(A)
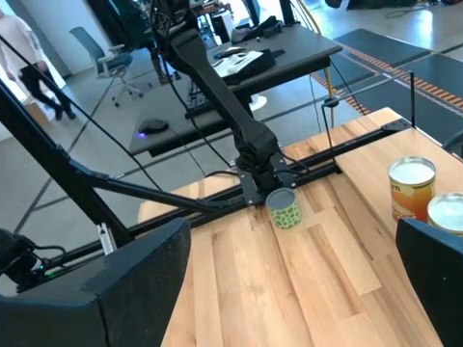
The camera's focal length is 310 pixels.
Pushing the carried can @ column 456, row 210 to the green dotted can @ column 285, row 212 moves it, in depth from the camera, farther
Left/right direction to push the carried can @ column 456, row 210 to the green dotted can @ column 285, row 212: left.
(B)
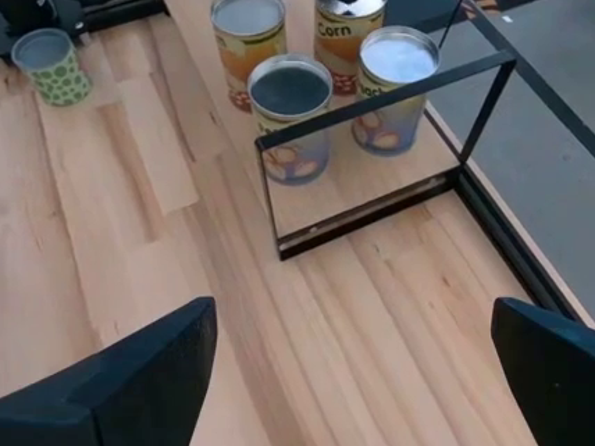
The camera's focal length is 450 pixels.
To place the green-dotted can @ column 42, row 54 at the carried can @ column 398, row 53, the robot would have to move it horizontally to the right in the image.
